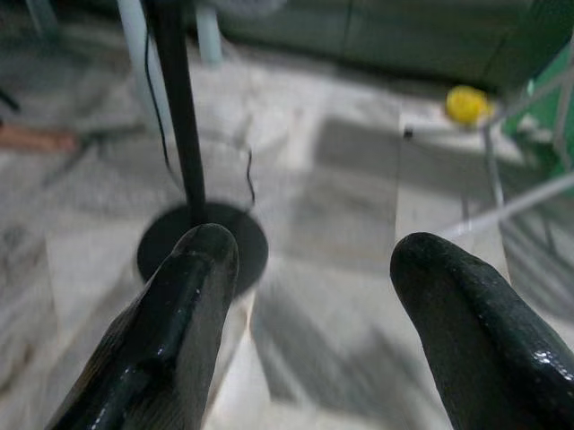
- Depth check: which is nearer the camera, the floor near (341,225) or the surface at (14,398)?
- The surface at (14,398)
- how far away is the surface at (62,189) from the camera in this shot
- 0.910 m
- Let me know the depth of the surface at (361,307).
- 0.813 m
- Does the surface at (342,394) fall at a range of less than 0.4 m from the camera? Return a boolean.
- False
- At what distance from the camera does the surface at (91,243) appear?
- 0.833 m
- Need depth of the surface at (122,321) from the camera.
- 0.064 m
